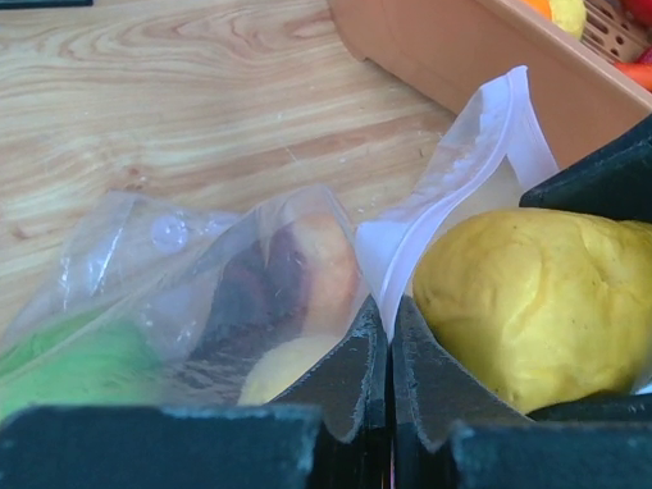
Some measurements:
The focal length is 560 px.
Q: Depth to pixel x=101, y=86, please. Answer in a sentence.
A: The camera sees pixel x=101, y=86 at a depth of 0.396 m.
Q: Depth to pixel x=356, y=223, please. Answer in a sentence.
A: The camera sees pixel x=356, y=223 at a depth of 0.415 m.
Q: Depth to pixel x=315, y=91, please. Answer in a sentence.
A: The camera sees pixel x=315, y=91 at a depth of 0.426 m.
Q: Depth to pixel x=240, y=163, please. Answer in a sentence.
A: The camera sees pixel x=240, y=163 at a depth of 0.405 m.
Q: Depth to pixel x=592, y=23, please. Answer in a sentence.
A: The camera sees pixel x=592, y=23 at a depth of 0.477 m.
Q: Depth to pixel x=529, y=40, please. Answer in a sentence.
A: The camera sees pixel x=529, y=40 at a depth of 0.292 m.
